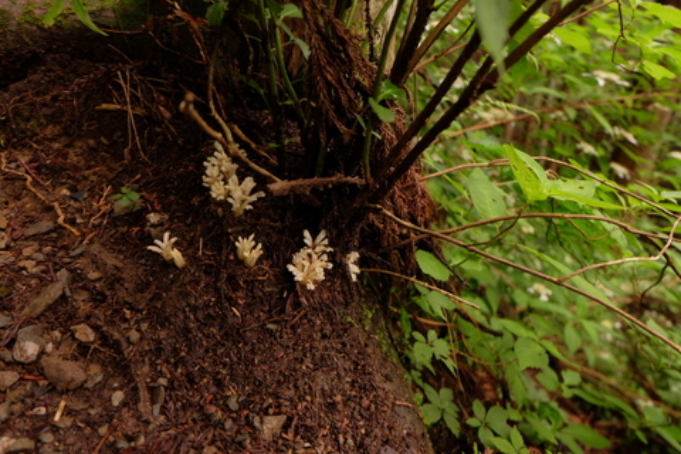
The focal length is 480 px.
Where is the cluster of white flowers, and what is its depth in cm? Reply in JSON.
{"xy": [229, 182], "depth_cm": 54.2}
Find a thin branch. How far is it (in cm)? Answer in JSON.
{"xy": [423, 284], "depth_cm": 58.5}
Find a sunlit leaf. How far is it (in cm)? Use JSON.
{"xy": [485, 195], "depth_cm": 54.2}
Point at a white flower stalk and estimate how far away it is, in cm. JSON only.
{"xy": [311, 260], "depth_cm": 55.3}
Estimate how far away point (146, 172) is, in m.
0.589
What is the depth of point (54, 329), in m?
0.481
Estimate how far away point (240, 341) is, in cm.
51.4
